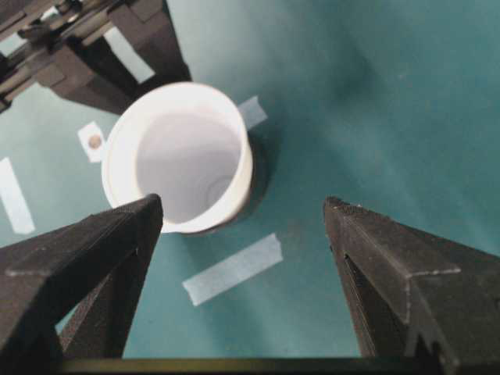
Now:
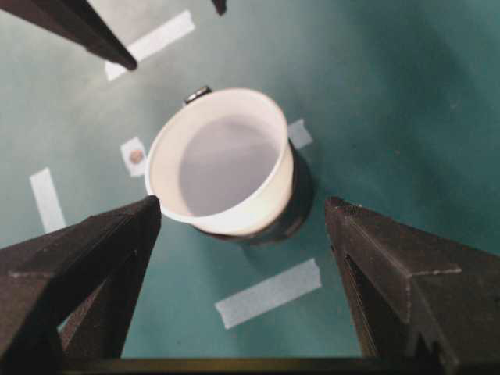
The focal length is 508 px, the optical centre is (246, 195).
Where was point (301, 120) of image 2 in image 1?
[256, 96]
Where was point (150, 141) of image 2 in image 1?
[108, 128]
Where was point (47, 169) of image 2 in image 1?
[7, 159]
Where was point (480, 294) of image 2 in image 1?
on the gripper
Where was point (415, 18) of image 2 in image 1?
out of view
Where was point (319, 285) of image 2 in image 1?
[281, 259]
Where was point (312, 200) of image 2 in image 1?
[270, 176]
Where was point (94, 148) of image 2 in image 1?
[52, 135]
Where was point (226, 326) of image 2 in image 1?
[195, 303]
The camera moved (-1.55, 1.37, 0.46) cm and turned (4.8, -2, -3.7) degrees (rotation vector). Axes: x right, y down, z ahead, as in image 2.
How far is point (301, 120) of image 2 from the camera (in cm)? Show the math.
Match in image 1: (256, 96)
Lens distortion: small
With the camera's turn undone = (256, 96) rotated by (-4.8, 2, 3.7) degrees = (278, 141)
Shift in x = 278 - 301 = -23 px
Pixels from centre = 278 - 246 = 32 px
Depth = (focal length * move right - pixels from centre * move ahead) / shift = (508 * (-1.55) - 32 * 0.46) / (-23) = (-787.4 - 14.72) / (-23) = -802.12 / (-23) = 34.9 cm
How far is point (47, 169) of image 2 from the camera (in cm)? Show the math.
Match in image 1: (7, 159)
Lens distortion: small
With the camera's turn undone = (7, 159) rotated by (-4.8, 2, 3.7) degrees = (31, 187)
Shift in y = 187 - 169 = 18 px
Pixels from centre = 187 - 195 = -8 px
Depth = (focal length * move down - pixels from centre * move ahead) / shift = (508 * 1.37 - (-8) * 0.46) / 18 = (695.96 - (-3.68)) / 18 = 699.64 / 18 = 38.9 cm
